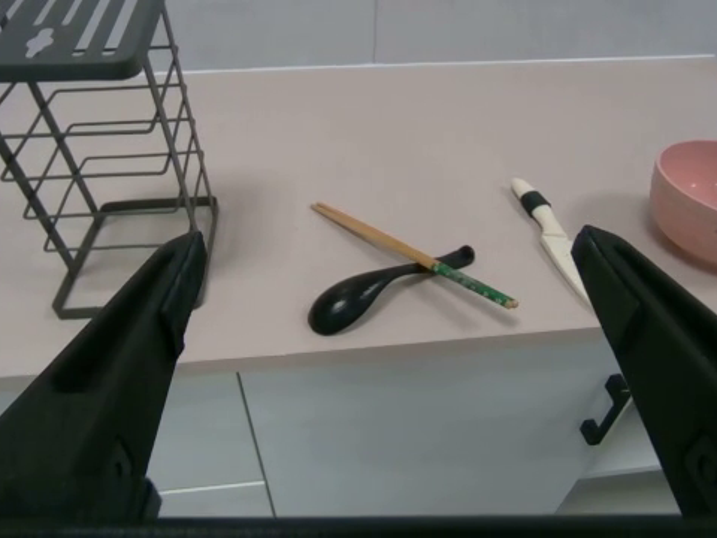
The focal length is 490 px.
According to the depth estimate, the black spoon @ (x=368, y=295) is 37.2 centimeters from the camera.
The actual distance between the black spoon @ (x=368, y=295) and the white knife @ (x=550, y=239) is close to 19.1 centimeters.
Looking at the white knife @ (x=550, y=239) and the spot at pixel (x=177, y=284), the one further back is the white knife @ (x=550, y=239).
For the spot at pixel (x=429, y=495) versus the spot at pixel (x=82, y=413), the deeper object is the spot at pixel (x=429, y=495).
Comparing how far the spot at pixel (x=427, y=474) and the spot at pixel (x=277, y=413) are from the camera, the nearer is the spot at pixel (x=277, y=413).
